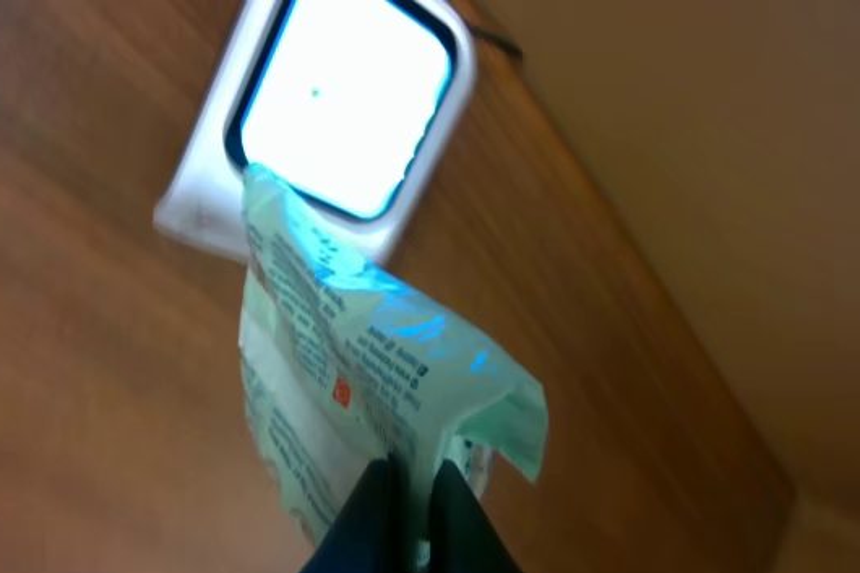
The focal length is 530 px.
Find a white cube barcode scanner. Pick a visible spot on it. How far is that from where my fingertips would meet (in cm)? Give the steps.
Where the fingertips would meet: at (412, 484), depth: about 9.5 cm
White cube barcode scanner: at (344, 81), depth: about 18.7 cm
Ahead = object depth - fingertip depth = 18.7 - 9.5 = 9.2 cm
Right of the fingertips: about -2.4 cm
Down from the fingertips: about -10.9 cm
Total distance = sqrt(ahead^2 + right^2 + down^2) = sqrt(9.2^2 + (-2.4)^2 + (-10.9)^2) = 14.5 cm
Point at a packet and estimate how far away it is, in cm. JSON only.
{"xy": [377, 379], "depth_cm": 9.3}
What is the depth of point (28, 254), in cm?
20.5
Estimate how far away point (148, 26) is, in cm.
22.2
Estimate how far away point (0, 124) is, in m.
0.197
